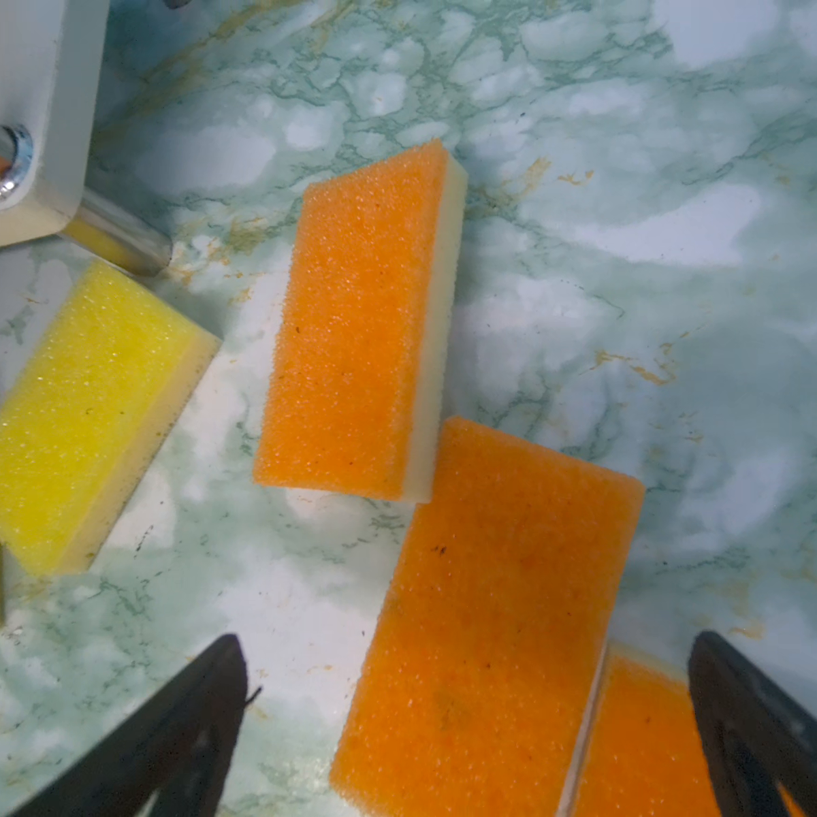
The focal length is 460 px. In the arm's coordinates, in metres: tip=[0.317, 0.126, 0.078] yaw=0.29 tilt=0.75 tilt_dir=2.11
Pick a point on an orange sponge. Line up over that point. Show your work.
Orange sponge: pixel (498, 609)
Spot straight below the gripper: (495, 611)
Offset right in the image: about 0.000 m
Offset up in the image: about 0.001 m
Image right, in the arm's axes = (cos(yaw), sin(yaw)) = (cos(0.29), sin(0.29)) = (0.958, 0.286)
Image up, in the arm's axes = (-sin(yaw), cos(yaw)) = (-0.286, 0.958)
Move = offset right * image right + offset up * image up = 0.000 * (0.958, 0.286) + 0.001 * (-0.286, 0.958) = (0.000, 0.001) m
New position = tip + move = (0.317, 0.126) + (0.000, 0.001) = (0.317, 0.127) m
Length of the move = sqrt(0.000^2 + 0.001^2) = 0.001 m
Lined up already (within 0.02 m)? 0.001 < 0.02, so yes
